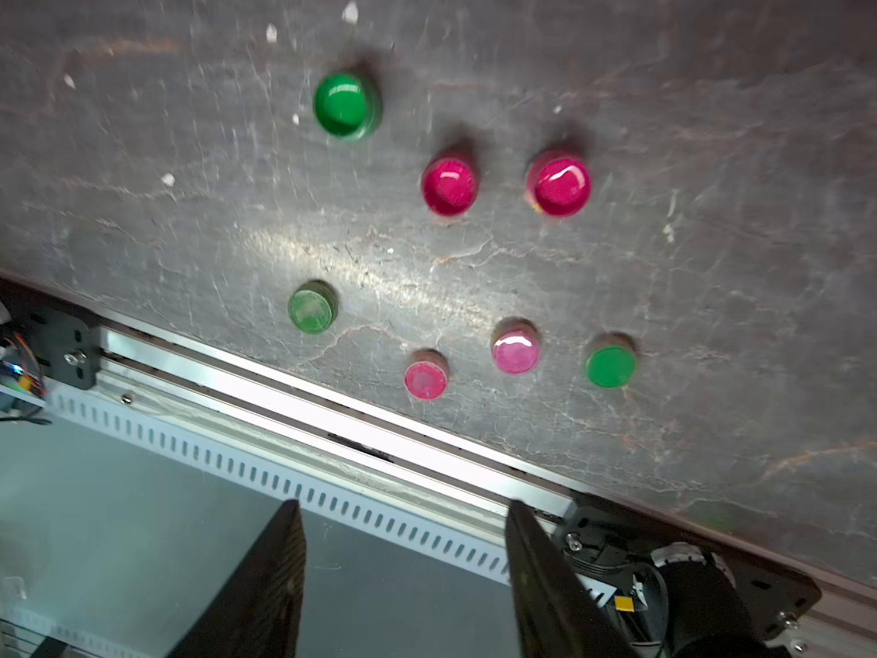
Operator: Distance from the end of the fingers to the green cap, please. I need it in millimeters.
Robot: 201 mm in a straight line.
